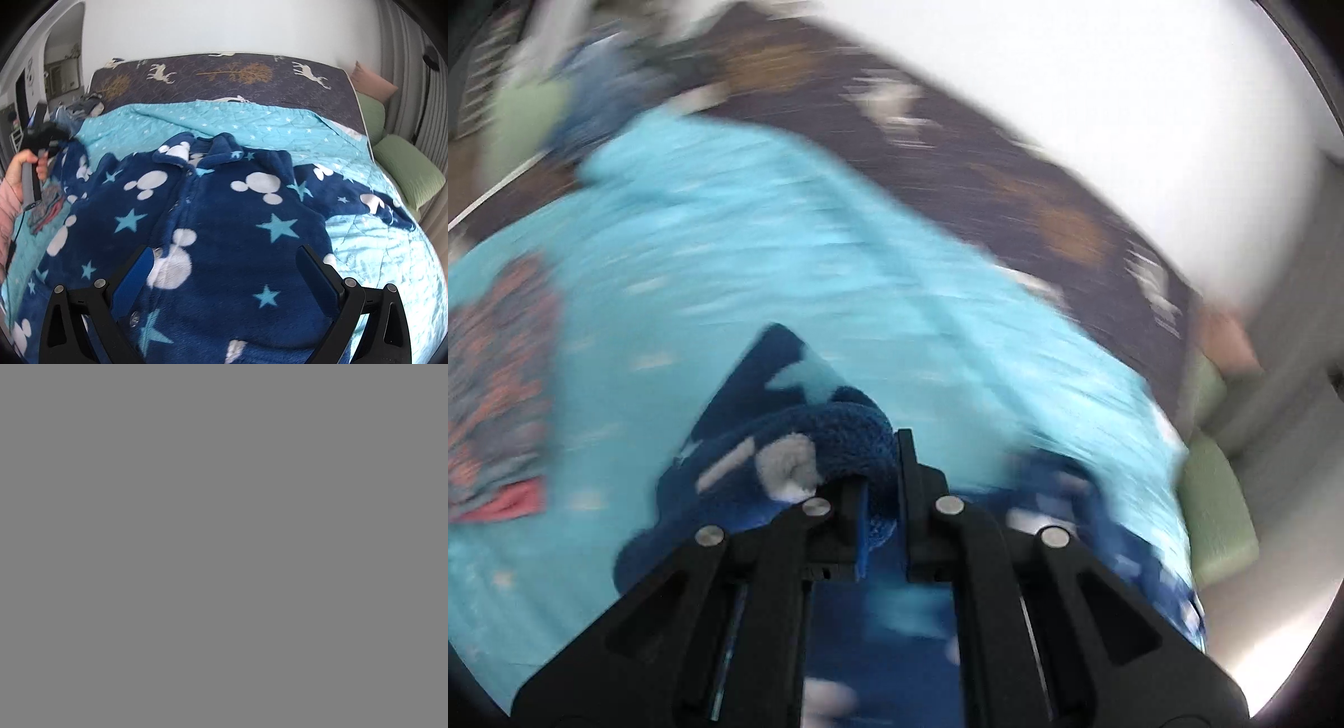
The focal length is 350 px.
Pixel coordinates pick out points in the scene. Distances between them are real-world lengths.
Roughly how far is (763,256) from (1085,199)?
873 mm

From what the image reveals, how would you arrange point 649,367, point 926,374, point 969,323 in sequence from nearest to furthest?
point 649,367 < point 926,374 < point 969,323

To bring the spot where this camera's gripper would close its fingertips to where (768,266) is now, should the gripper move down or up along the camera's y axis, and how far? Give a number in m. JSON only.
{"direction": "up", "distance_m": 0.160}

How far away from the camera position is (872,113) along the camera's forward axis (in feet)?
2.26

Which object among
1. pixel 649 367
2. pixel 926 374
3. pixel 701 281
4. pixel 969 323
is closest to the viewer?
pixel 649 367

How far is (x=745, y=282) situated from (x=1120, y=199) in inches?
44.06

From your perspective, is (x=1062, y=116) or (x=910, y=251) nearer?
(x=910, y=251)

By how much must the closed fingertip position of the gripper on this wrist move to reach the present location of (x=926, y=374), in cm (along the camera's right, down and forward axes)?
(6.0, -0.5, 33.9)

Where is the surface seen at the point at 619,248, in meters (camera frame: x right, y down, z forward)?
(-0.357, -0.142, 0.349)

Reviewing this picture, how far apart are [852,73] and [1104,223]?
0.81 metres

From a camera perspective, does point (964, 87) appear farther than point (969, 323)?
Yes

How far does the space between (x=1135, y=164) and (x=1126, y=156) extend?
4.2 cm

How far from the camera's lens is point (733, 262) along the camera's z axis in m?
0.44

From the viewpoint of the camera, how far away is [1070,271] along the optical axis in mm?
735

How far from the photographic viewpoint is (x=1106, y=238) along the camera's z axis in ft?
2.59

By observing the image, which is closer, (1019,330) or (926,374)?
(926,374)

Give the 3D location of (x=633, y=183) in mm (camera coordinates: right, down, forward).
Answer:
(-432, -294, 423)

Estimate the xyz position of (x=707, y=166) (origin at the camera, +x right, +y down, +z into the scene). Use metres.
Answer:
(-0.326, -0.347, 0.512)

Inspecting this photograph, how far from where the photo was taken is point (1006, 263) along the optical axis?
69.1cm

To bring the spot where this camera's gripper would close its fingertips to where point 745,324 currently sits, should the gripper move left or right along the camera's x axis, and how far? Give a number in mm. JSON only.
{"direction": "left", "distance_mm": 152}

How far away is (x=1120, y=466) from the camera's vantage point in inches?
24.54

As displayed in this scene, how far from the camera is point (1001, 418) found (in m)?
0.50

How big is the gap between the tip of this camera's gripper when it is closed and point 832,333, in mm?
328

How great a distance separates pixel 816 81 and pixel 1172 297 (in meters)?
1.23

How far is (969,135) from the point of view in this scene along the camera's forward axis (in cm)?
73.6

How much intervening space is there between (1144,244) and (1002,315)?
0.72 metres

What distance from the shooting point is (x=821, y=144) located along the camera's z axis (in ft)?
2.15
